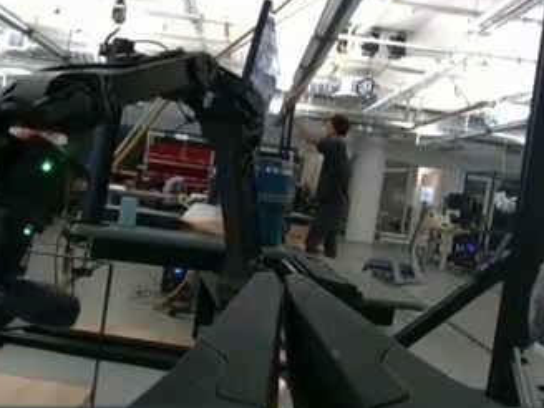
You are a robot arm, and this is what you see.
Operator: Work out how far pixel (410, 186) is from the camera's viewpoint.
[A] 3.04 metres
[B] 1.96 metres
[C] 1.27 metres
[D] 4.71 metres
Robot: [D] 4.71 metres
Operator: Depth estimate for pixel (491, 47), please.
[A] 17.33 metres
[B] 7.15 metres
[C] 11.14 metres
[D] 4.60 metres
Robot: [D] 4.60 metres
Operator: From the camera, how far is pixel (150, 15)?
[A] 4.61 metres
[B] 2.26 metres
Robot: [A] 4.61 metres
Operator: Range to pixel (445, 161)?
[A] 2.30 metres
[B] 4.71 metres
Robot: [B] 4.71 metres
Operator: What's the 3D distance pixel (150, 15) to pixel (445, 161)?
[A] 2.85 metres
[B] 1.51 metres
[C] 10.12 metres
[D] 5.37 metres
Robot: [A] 2.85 metres
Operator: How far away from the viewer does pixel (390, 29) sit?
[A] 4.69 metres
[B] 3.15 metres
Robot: [A] 4.69 metres
